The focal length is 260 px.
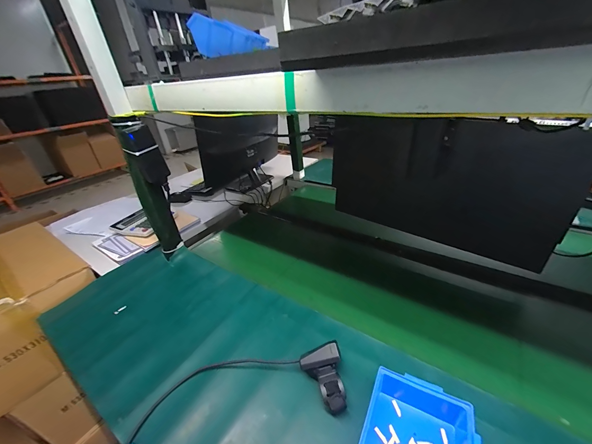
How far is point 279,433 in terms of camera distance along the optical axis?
1.262 feet

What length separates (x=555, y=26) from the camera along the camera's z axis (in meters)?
0.155

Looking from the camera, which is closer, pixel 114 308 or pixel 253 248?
pixel 114 308

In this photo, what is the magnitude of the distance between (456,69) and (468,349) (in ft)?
1.630

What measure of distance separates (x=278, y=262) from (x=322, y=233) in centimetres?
22.3

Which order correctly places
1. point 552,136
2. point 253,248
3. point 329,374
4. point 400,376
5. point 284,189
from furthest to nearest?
1. point 284,189
2. point 253,248
3. point 552,136
4. point 329,374
5. point 400,376

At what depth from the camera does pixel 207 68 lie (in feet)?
1.640

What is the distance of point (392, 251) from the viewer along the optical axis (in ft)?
2.424

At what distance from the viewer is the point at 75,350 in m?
0.533

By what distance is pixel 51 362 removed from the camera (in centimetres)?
66.8

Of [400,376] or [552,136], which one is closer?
[400,376]

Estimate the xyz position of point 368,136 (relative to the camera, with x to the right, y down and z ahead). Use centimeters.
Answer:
(16.5, -19.5, 58.4)

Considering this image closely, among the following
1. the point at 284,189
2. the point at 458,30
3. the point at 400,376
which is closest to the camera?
the point at 458,30

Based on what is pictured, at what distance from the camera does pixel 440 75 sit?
255mm

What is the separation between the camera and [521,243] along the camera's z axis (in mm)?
550

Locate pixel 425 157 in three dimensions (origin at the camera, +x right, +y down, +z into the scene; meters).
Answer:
(0.281, -0.139, 0.557)

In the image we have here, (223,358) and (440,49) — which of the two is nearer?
(440,49)

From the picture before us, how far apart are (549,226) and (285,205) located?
2.312ft

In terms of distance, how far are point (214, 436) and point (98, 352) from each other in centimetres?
31.5

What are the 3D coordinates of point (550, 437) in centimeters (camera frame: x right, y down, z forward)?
(35.3, 29.9, 35.6)

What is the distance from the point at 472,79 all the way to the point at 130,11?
24.64 inches

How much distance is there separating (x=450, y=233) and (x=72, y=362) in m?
0.876

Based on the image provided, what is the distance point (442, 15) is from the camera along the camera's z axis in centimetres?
18.1
